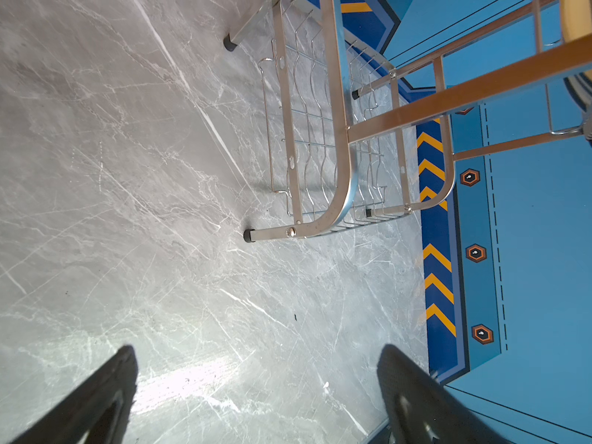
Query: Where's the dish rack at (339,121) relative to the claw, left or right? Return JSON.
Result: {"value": "right"}
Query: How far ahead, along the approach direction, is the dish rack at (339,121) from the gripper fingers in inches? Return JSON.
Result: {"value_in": 5.8}
